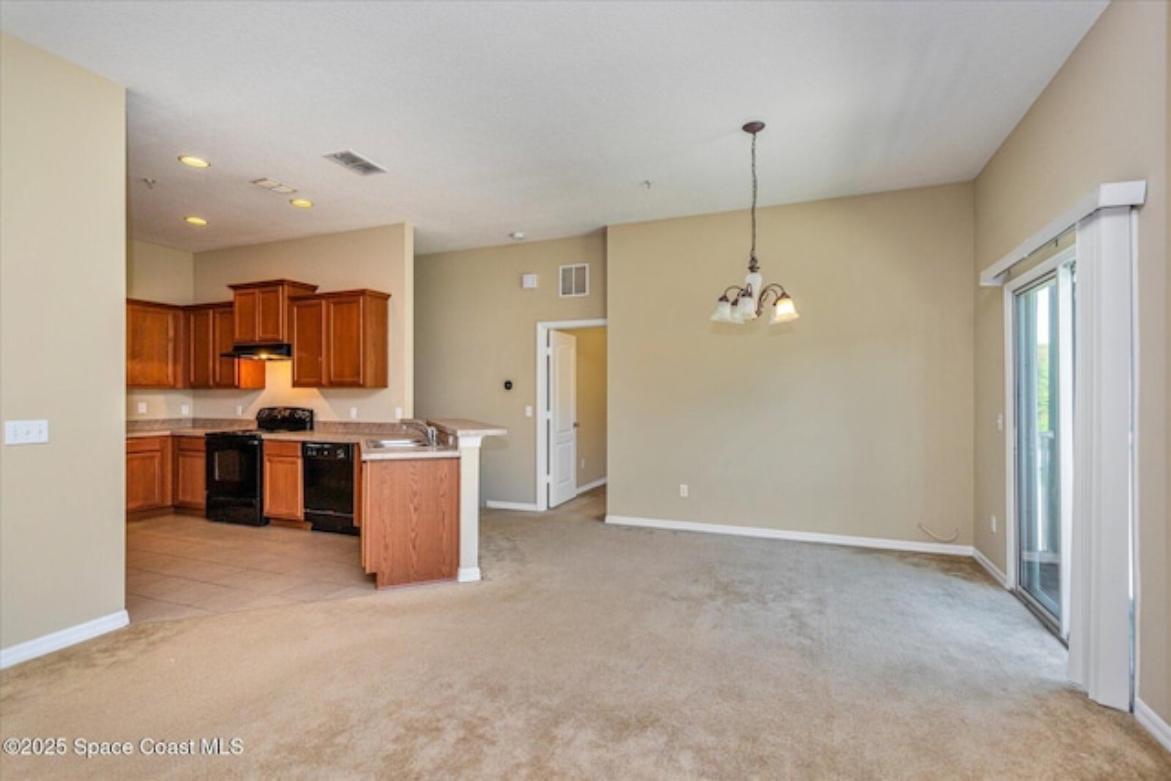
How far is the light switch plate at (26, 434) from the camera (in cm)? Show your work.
Edges: (3, 433), (49, 431)
Real span ≈ 22.3 cm
Span in pixels = √((49 - 3)² + (433 - 431)²) = 46 px
Focal length ≈ 560 px
Depth = focal length × real span / span in pixels = 560 × 22.3 / 46 = 271.5 cm
